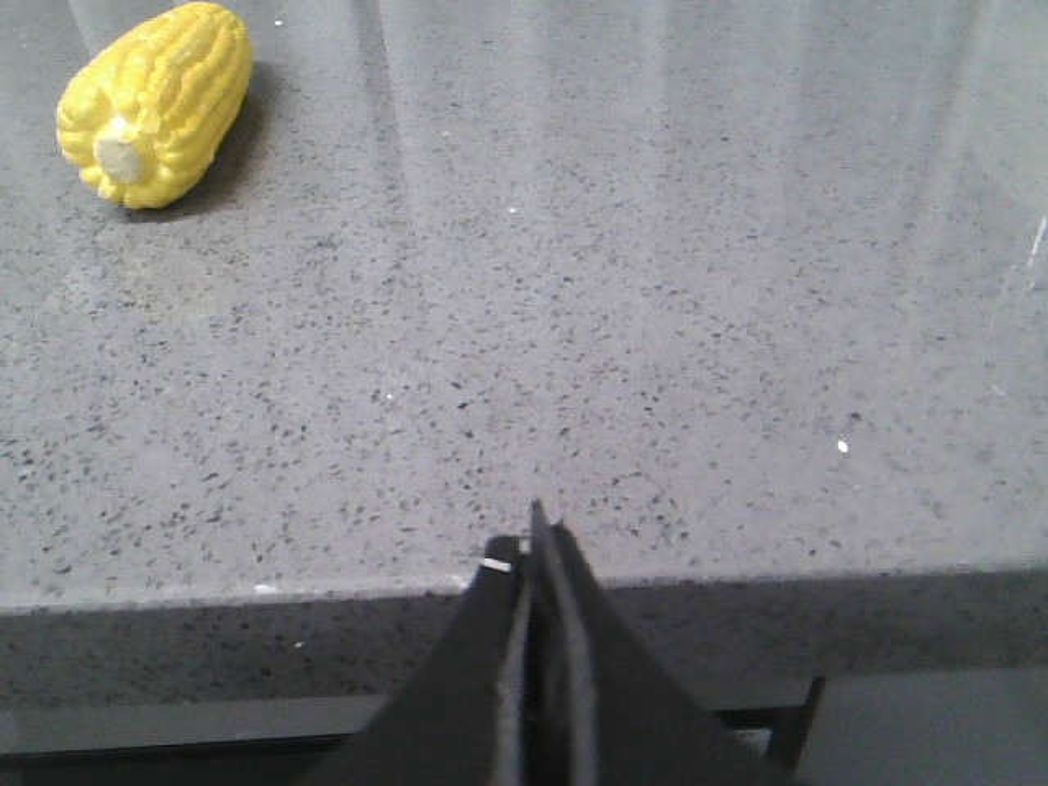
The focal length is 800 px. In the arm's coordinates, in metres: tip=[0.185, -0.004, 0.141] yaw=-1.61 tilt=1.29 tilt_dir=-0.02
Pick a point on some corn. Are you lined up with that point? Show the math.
Corn: pixel (148, 113)
Spot straight below the gripper: (557, 736)
Error right in the picture ≈ -0.128 m
Error up in the picture ≈ 0.201 m
Picture right, in the arm's axes = (cos(yaw), sin(yaw)) = (cos(-1.61), sin(-1.61)) = (-0.039, -0.999)
Picture up, in the arm's axes = (-sin(yaw), cos(yaw)) = (0.999, -0.039)
Move = error right * picture right + error up * picture up = -0.128 * (-0.039, -0.999) + 0.201 * (0.999, -0.039) = (0.206, 0.120) m
Target = tip + move = (0.185, -0.004) + (0.206, 0.120) = (0.391, 0.116) m
Length of the move = sqrt(0.206^2 + 0.120^2) = 0.238 m
Lined up (within 0.02 m)? 0.238 >= 0.02, so no
